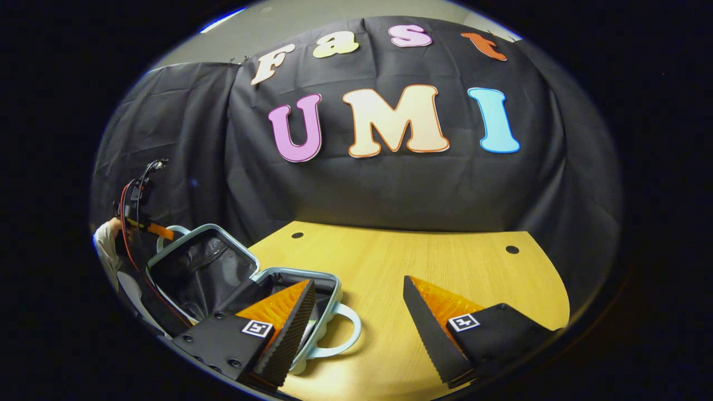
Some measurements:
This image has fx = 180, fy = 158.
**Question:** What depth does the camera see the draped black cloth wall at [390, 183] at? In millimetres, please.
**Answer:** 653

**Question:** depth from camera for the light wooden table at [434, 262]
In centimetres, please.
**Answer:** 48.4

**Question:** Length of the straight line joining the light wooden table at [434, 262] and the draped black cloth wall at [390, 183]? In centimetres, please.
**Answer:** 35.5

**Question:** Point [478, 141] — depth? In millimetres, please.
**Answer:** 502

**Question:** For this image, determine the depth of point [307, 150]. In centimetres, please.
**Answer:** 69.2

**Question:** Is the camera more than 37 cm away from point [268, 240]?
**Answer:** Yes

